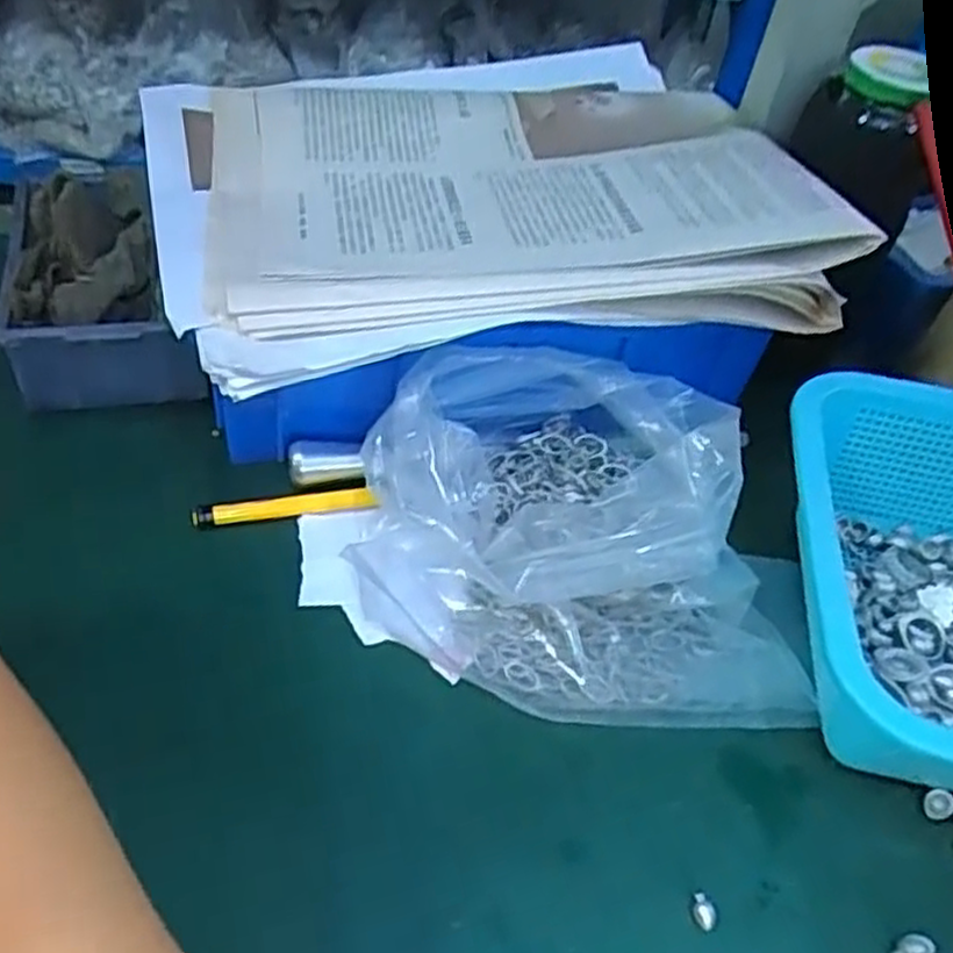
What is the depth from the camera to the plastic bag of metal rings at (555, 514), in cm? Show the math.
Opposite edges: (356, 577), (756, 577)
True size across the view: about 17.0 cm
Apparent size = 756 - 356 = 400 px
Focal length: about 870 px
Depth = focal length * true size / apparent size = 870 * 17.0 / 400 = 37.0 cm
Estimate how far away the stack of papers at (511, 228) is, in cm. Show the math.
Opposite edges: (161, 294), (883, 233)
True size across the view: about 34.3 cm
Apparent size = sqrt((883 - 161)^2 + (294 - 233)^2) = 725 px
Depth = focal length * true size / apparent size = 870 * 34.3 / 725 = 41.2 cm
